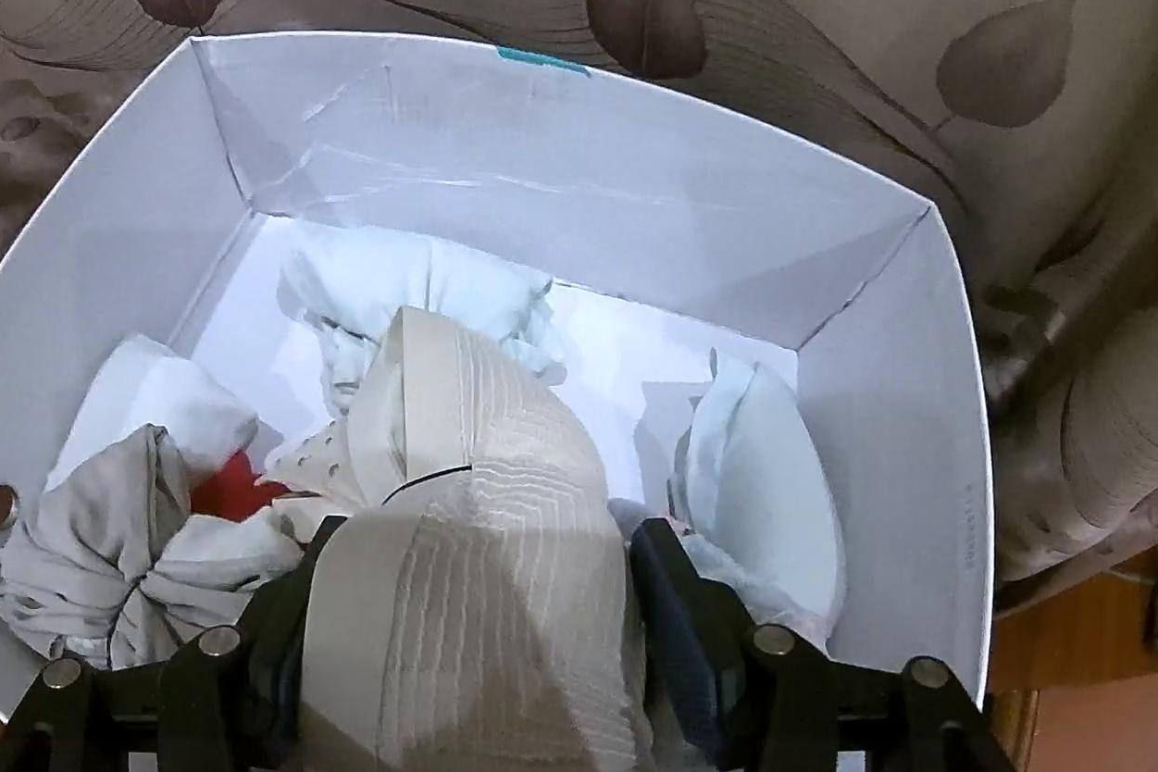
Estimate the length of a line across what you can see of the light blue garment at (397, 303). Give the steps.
True size ≈ 10.5 cm
Endpoints: (308, 321), (546, 275)
Apparent size = sqrt((546 - 308)^2 + (321 - 275)^2) = 242 px
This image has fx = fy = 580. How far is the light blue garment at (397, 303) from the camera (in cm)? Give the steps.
Distance from the camera = focal length * true size / apparent size = 580 * 10.5 / 242 = 25.2 cm
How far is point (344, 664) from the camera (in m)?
0.07
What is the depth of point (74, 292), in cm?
15.5
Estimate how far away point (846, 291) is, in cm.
20.4
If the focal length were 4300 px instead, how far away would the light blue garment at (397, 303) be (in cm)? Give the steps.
Distance from the camera = focal length * true size / apparent size = 4300 * 10.5 / 242 = 186.6 cm
